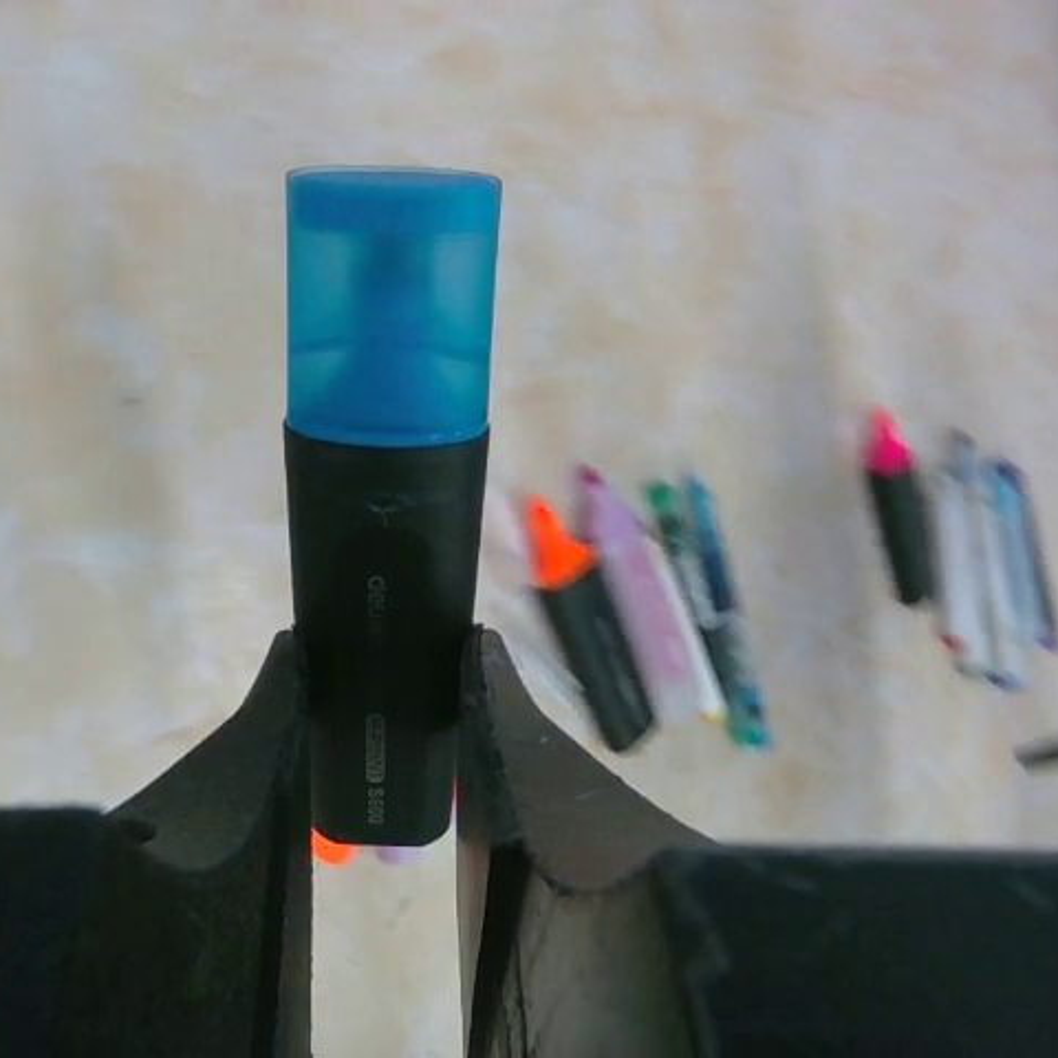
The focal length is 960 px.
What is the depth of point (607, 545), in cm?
34.0
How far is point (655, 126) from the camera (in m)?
0.38
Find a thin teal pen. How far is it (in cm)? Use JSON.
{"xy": [748, 726], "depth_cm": 38.8}
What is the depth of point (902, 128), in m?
0.48
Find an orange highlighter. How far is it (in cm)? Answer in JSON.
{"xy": [565, 567], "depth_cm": 32.5}
